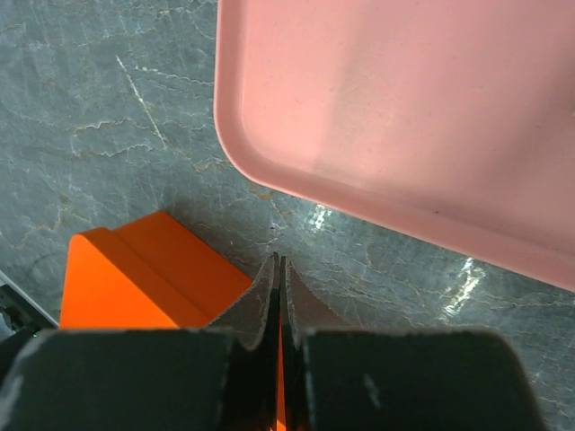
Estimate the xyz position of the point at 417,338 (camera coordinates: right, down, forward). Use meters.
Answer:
(0.013, 0.012, 0.034)

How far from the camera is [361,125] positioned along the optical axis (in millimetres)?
161

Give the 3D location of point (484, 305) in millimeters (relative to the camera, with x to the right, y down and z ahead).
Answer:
(93, 42, 163)

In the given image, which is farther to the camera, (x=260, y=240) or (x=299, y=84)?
(x=260, y=240)

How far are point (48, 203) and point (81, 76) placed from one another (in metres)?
0.15

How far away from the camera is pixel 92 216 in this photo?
1.004 ft

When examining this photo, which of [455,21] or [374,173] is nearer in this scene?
[455,21]

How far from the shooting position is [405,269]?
0.579 feet

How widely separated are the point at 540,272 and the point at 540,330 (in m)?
0.04

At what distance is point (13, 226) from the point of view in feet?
1.30

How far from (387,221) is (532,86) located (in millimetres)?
73

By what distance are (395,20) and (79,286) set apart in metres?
0.23

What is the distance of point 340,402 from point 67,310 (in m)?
0.26

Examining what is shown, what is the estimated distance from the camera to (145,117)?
23.2 cm

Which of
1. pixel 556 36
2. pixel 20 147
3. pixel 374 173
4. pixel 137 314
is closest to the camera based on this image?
pixel 556 36

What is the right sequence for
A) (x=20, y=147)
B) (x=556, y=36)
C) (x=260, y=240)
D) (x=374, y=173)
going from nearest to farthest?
(x=556, y=36)
(x=374, y=173)
(x=260, y=240)
(x=20, y=147)

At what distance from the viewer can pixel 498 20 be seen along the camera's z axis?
12.4cm

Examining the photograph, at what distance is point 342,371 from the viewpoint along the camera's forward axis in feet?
0.11

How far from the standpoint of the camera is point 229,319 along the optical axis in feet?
0.27

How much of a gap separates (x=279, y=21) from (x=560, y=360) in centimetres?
19.9

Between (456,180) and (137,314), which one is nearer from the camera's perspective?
(456,180)

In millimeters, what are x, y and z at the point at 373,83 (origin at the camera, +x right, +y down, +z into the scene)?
(38, -58, 152)

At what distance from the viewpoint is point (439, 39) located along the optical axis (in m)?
0.14
